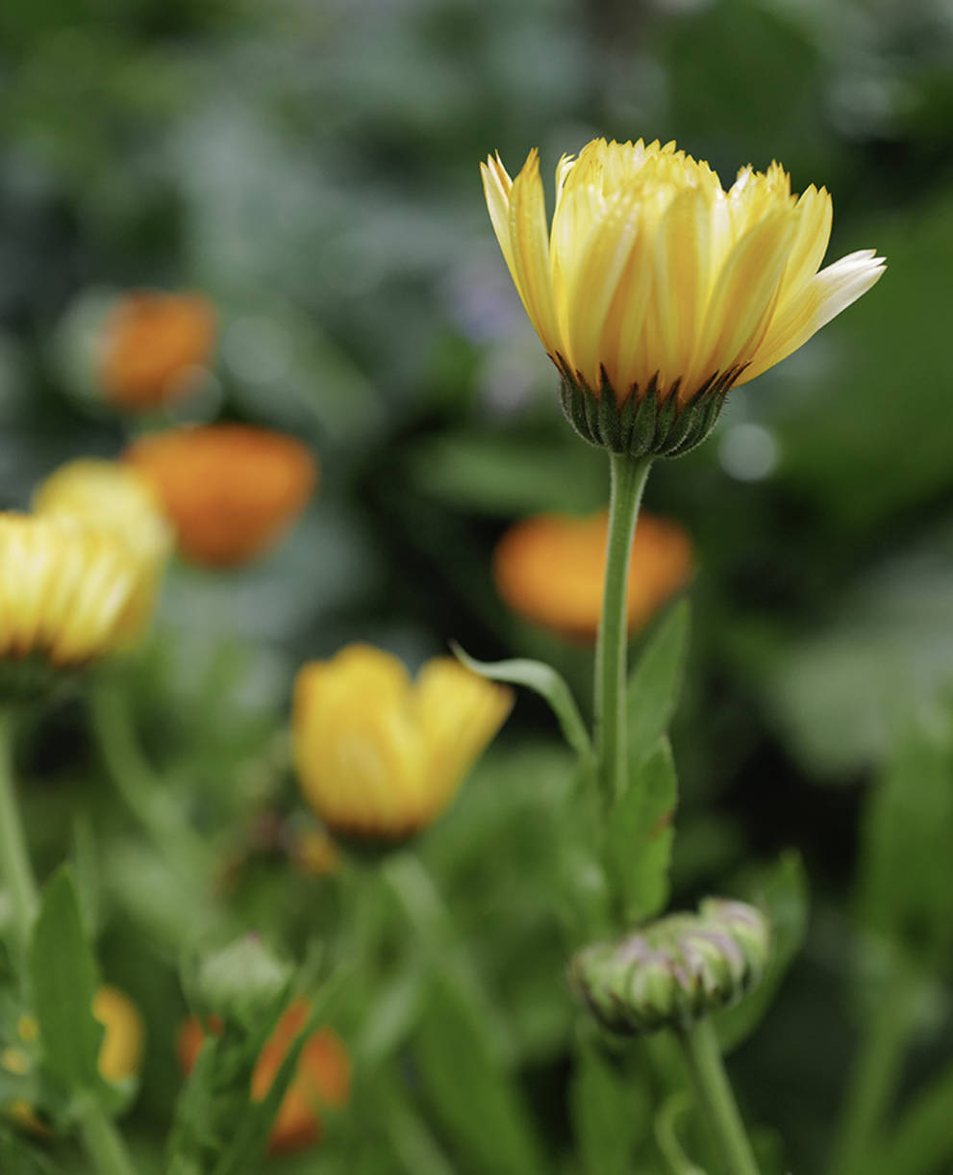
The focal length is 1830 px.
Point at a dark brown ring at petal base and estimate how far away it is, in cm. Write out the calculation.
Pixel: (642, 413)
Edges: (563, 410), (719, 415)
Size in pixels = √((719 − 563)² + (415 − 410)²) = 156 px
True size ≈ 1.7 cm
Depth = focal length × true size / size in pixels = 1830 × 1.7 / 156 = 19.9 cm
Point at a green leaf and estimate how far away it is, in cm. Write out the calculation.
Pixel: (64, 988)
Edges: (55, 876), (76, 1091)
Size in pixels = √((76 − 55)² + (1091 − 876)²) = 216 px
True size ≈ 2.6 cm
Depth = focal length × true size / size in pixels = 1830 × 2.6 / 216 = 22.0 cm
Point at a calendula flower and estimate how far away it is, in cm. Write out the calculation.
Pixel: (664, 283)
Edges: (506, 262), (865, 291)
Size in pixels = √((865 − 506)² + (291 − 262)²) = 360 px
True size ≈ 3.8 cm
Depth = focal length × true size / size in pixels = 1830 × 3.8 / 360 = 19.3 cm
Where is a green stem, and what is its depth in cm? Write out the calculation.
Pixel: (616, 620)
Edges: (607, 801), (626, 457)
Size in pixels = √((626 − 607)² + (801 − 457)²) = 345 px
True size ≈ 3.8 cm
Depth = focal length × true size / size in pixels = 1830 × 3.8 / 345 = 20.2 cm
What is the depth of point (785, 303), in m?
0.194
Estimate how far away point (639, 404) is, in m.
0.197
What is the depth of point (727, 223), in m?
0.191
